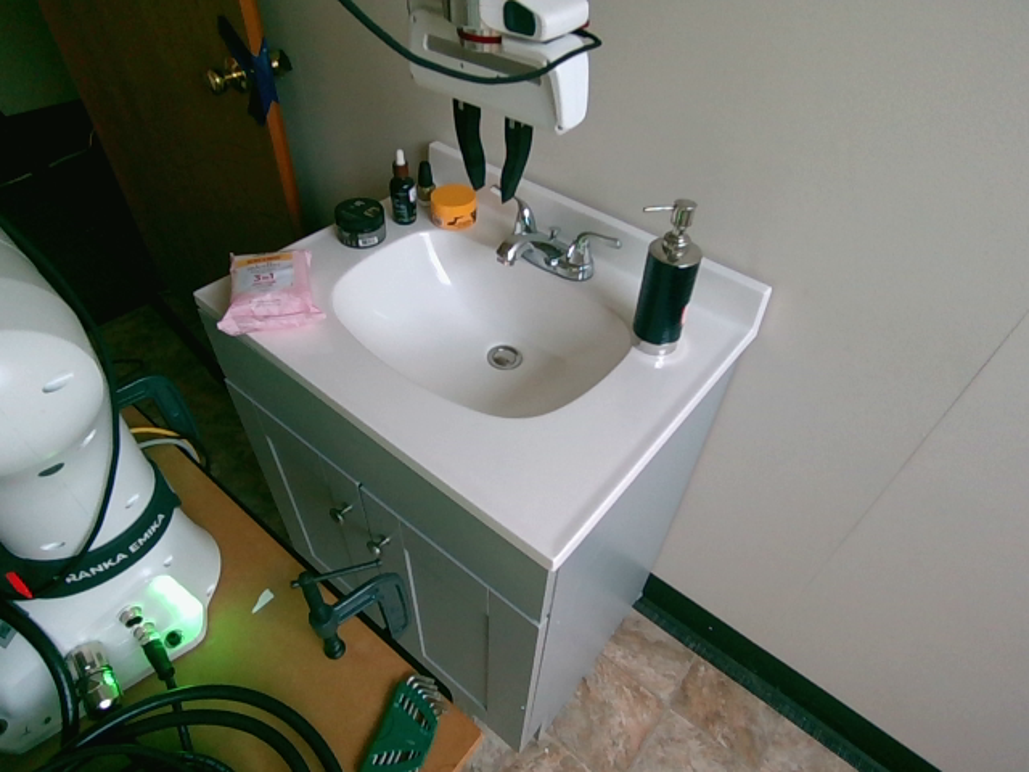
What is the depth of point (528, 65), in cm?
54.9
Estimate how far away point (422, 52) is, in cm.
61.4
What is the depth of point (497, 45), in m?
0.553
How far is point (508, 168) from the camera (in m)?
0.636
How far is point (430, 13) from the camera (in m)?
0.582
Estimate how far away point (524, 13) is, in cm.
50.4
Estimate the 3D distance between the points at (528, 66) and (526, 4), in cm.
5.5
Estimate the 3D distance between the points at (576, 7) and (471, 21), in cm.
8.8
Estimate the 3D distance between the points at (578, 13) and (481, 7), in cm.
8.0
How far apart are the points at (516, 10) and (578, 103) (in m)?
0.091
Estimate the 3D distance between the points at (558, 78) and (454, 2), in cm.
10.8
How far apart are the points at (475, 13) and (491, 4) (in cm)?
1.8
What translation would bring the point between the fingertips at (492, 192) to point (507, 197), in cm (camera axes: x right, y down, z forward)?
1.6, 1.1, -1.8
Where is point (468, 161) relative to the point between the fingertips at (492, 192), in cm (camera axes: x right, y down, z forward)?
-2.5, -2.7, -1.8
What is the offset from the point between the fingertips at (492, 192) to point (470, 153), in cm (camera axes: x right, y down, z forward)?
-2.3, -3.2, -2.7
